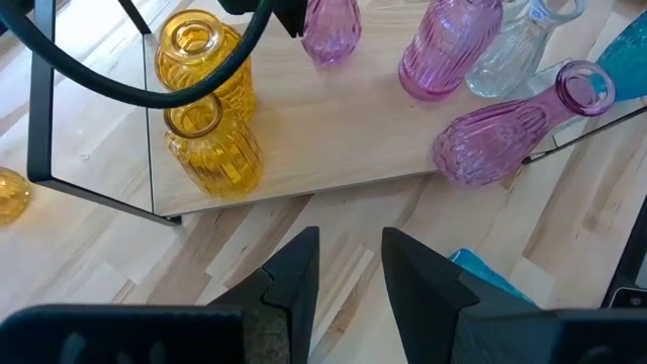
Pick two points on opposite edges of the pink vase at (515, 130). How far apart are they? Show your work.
Real size ≈ 13.9 cm
Edge pixels: (439, 168), (612, 82)
Size in pixels = √((612 − 439)² + (168 − 82)²) = 193 px
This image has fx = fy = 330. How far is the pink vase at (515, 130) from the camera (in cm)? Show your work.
Depth = focal length × real size ÷ size in pixels = 330 × 13.9 ÷ 193 = 23.8 cm
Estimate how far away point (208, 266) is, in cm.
32.8
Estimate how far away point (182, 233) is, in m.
0.335
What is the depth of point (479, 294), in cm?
6.3
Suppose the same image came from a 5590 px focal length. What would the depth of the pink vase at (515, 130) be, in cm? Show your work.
Depth = focal length × real size ÷ size in pixels = 5590 × 13.9 ÷ 193 = 402.6 cm
